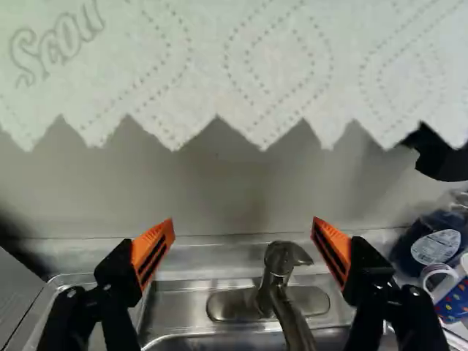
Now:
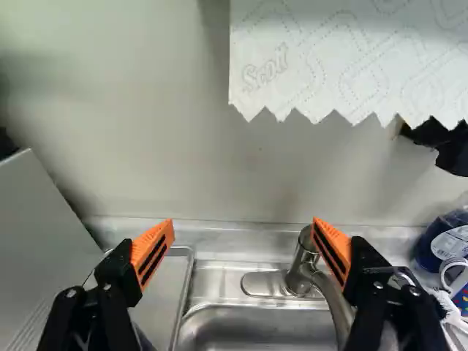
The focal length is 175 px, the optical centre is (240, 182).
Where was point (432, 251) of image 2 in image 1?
[412, 255]
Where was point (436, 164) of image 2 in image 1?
[417, 168]
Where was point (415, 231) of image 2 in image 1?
[394, 233]
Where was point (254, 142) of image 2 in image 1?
[205, 146]
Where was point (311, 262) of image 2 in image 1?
[279, 284]
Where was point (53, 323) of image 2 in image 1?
on the gripper
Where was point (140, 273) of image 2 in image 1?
on the gripper
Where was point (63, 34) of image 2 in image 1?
out of view
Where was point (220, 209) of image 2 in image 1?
[178, 224]
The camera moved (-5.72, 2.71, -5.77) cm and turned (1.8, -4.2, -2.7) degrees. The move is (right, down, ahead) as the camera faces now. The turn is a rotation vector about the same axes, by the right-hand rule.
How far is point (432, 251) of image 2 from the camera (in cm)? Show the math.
Match in image 1: (412, 255)
Lens distortion: too large to triangulate
Depth by eye ≈ 39.5 cm
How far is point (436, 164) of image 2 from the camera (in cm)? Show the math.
Match in image 1: (417, 168)
Lens distortion: too large to triangulate
Depth by eye ≈ 25.7 cm
